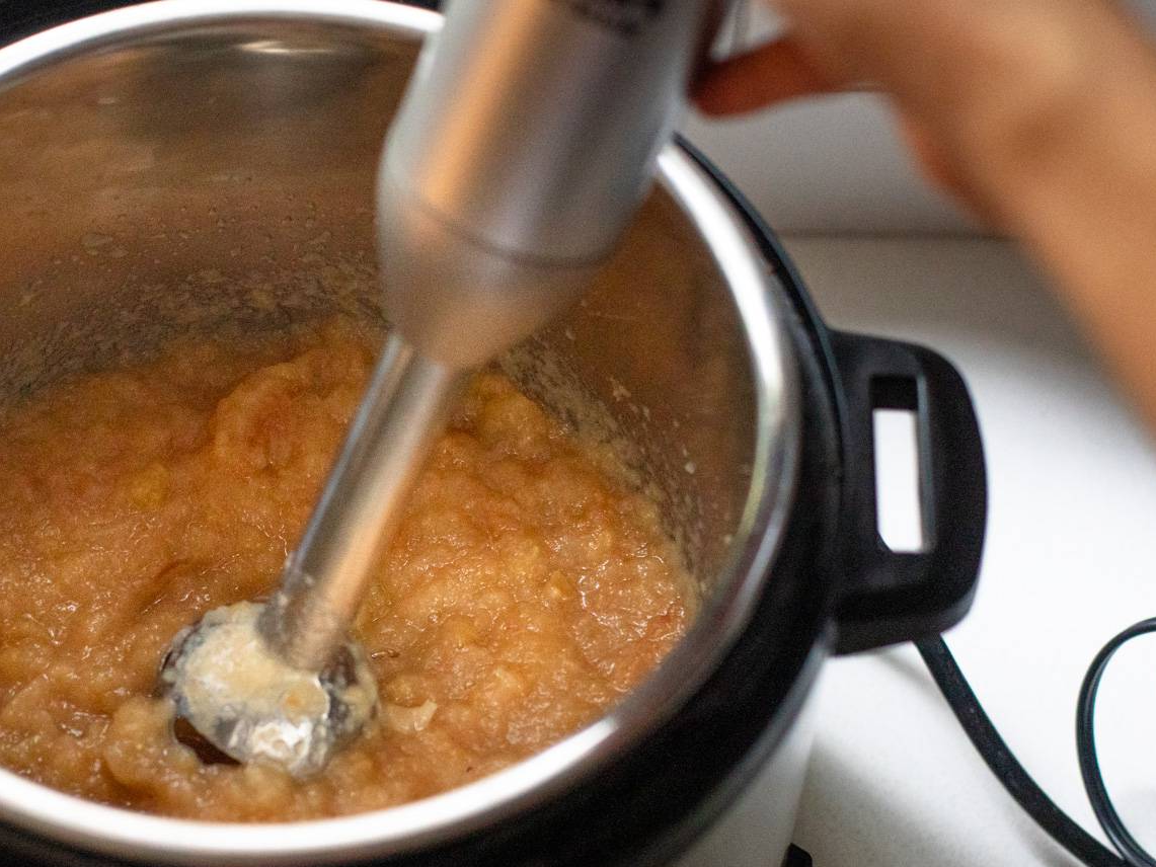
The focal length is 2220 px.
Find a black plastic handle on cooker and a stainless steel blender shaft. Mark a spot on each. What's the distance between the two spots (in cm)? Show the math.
Black plastic handle on cooker: at (944, 496), depth ≈ 60.1 cm
Stainless steel blender shaft: at (361, 504), depth ≈ 59.7 cm
Difference in the image plane ≈ 15.8 cm
Depth difference = 60.1 - 59.7 = 0.4 cm
Total distance = √(difference in the image plane² + depth difference²) = √(15.8² + 0.4²) = 15.8 cm
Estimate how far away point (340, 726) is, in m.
0.676
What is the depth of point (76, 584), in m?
0.734
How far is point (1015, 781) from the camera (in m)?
0.790
